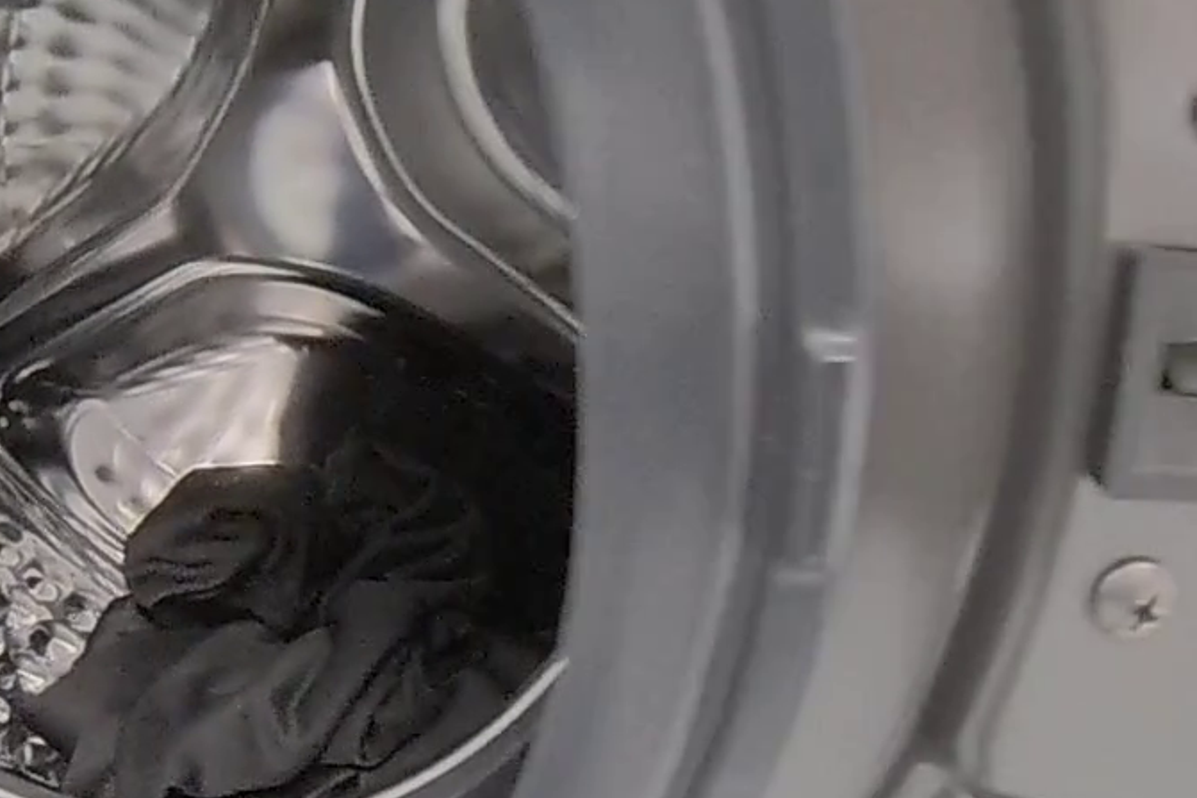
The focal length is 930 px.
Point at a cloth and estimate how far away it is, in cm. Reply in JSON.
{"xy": [298, 643], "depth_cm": 32.5}
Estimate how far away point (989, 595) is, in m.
0.076
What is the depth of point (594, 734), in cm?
9.0
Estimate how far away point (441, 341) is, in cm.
37.8
